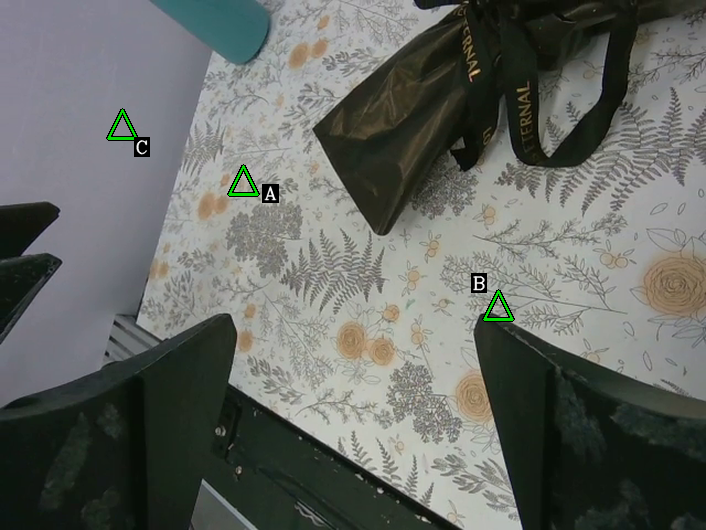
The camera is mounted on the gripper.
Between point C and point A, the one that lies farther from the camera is point C.
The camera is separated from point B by 37.3 centimeters.
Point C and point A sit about 28.7 centimeters from each other.
